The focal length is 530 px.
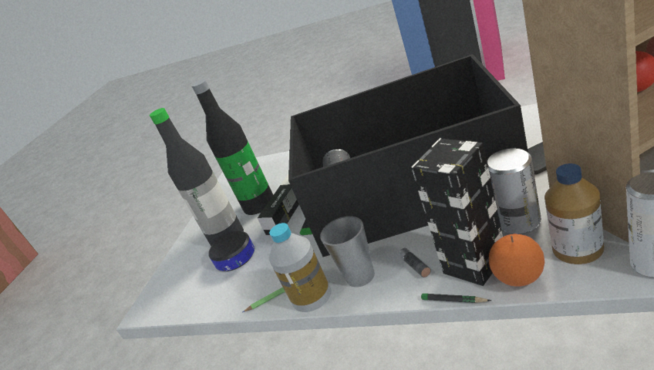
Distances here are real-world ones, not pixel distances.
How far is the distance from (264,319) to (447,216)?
347 millimetres

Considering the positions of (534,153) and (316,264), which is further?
(534,153)

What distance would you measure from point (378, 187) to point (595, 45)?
381mm

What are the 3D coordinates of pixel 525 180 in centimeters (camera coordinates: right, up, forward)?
(29.0, 0.6, 76.6)

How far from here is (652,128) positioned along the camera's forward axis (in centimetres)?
66.9

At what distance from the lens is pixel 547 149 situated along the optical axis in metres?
0.798

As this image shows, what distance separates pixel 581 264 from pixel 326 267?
399 millimetres

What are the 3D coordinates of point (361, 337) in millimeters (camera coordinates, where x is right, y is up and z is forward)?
(116, -513, 1768)

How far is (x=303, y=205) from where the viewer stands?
879mm

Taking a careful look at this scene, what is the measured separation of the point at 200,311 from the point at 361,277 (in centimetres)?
30.4

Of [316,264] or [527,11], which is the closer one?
[527,11]

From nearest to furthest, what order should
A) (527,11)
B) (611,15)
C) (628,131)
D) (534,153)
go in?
(611,15) < (628,131) < (527,11) < (534,153)

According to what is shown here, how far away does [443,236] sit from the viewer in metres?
0.747

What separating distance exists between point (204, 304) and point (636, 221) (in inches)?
27.11

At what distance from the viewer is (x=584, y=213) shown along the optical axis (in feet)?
2.244

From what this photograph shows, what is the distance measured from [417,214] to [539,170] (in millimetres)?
232

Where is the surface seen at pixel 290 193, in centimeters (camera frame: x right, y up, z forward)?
(-7.6, -1.8, 108.3)

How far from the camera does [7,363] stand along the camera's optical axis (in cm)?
232.5

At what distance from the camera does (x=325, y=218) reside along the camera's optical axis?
89.5cm

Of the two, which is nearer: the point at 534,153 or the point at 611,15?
the point at 611,15

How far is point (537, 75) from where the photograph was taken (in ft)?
2.411

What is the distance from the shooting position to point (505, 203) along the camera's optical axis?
0.791 meters

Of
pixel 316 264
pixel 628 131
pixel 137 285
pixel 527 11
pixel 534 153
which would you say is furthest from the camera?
pixel 137 285
